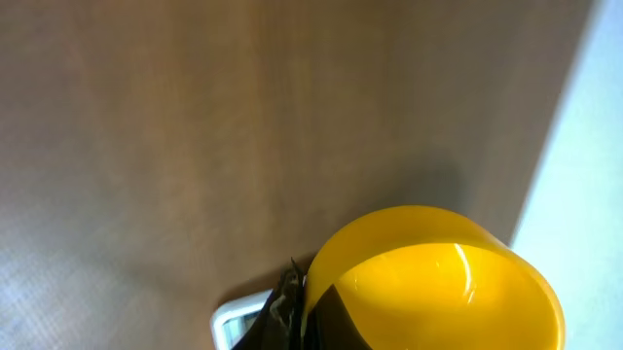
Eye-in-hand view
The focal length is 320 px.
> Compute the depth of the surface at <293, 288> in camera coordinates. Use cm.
8.0 cm
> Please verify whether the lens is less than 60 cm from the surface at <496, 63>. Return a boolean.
True
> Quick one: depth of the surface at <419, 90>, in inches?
11.0 in
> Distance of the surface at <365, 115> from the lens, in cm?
26.0 cm
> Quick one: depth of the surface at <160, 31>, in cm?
16.9 cm
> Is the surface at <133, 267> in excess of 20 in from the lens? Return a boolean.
False
